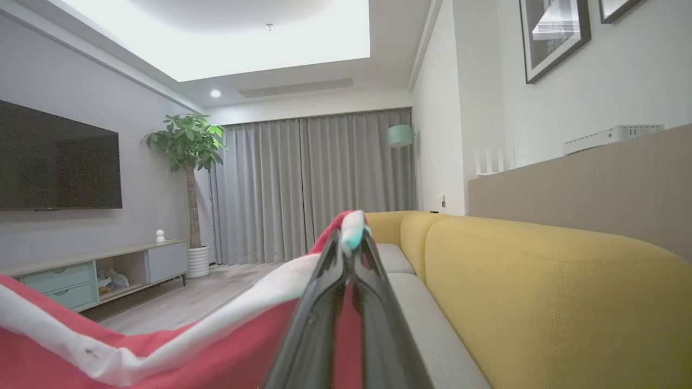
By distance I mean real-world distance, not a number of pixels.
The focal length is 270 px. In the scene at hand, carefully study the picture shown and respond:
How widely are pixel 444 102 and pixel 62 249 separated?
3239 millimetres

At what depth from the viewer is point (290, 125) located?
3.85 meters

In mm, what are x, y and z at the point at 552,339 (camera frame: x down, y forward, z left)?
(220, 468, -369)

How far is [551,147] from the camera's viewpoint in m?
1.28

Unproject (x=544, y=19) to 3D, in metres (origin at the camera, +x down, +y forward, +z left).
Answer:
(-0.920, 1.191, -0.920)

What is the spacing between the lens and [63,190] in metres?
1.99

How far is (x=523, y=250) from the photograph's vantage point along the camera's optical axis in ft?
1.95

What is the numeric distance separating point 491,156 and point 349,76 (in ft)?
7.77

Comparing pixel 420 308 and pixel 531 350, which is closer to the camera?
pixel 531 350

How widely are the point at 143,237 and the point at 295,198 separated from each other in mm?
1845

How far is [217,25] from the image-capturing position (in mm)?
2258

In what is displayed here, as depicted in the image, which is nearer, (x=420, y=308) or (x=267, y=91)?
(x=420, y=308)

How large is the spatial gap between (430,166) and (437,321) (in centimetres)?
208.3

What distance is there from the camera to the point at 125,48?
2399 mm

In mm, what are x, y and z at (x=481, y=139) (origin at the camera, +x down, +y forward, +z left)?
(-506, 1722, -876)

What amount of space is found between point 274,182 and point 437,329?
343.0 centimetres

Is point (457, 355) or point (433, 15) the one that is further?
point (433, 15)

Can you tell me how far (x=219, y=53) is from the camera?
8.723 ft

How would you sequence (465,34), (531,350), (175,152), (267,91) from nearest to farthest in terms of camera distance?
(531,350)
(465,34)
(175,152)
(267,91)

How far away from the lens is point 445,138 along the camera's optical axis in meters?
2.13

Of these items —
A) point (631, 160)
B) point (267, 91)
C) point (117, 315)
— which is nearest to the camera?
point (631, 160)

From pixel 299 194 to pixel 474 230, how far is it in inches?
124.96

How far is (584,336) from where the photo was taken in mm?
442
